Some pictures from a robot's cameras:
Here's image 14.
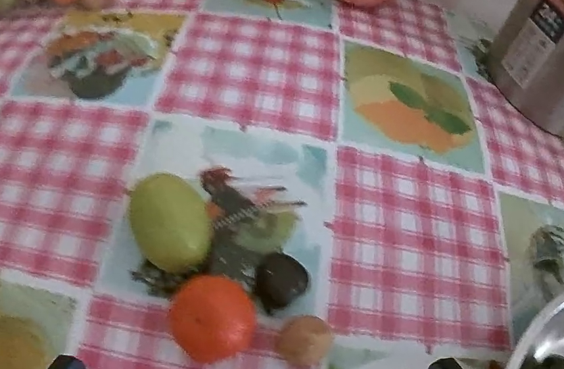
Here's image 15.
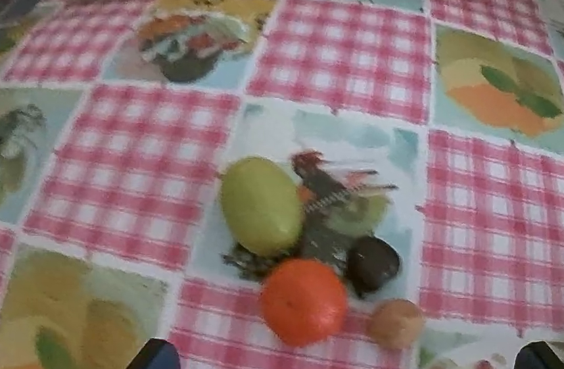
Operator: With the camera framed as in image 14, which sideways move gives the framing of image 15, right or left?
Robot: Left.
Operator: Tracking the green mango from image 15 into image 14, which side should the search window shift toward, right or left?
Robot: Left.
